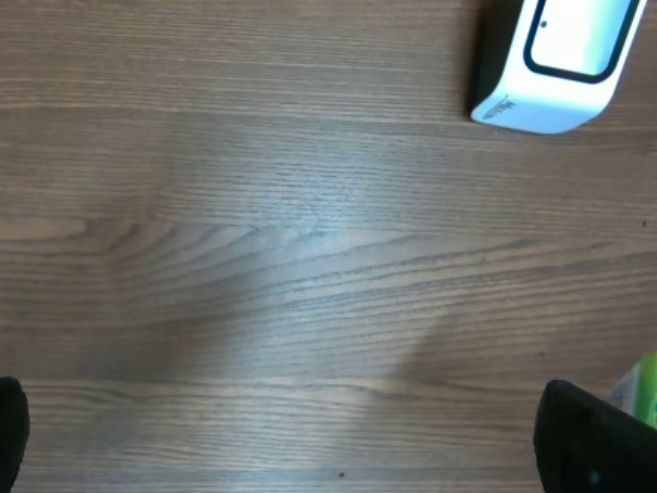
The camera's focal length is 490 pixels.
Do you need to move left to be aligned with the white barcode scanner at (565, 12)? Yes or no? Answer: No
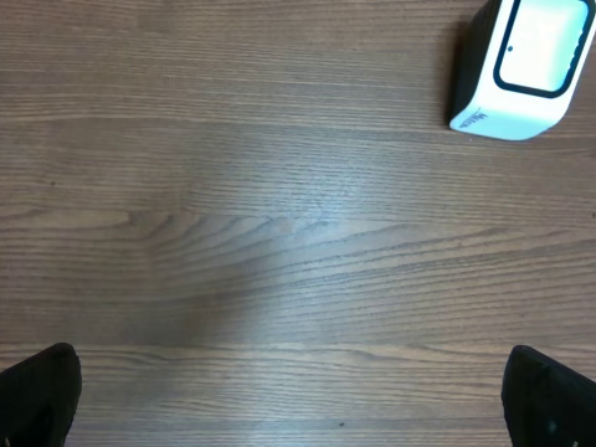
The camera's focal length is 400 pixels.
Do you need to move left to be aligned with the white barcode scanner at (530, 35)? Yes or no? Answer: No
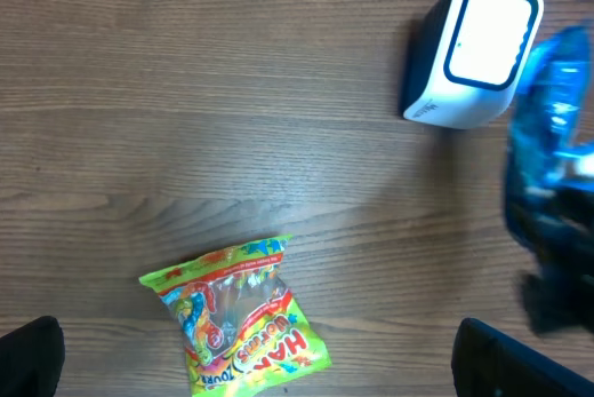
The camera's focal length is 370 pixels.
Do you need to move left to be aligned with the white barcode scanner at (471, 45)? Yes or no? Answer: No
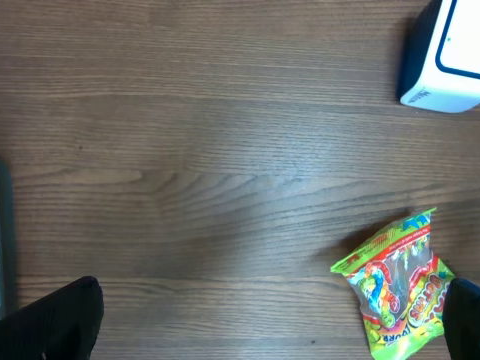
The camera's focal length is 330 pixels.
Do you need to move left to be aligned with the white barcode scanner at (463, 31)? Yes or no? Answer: No
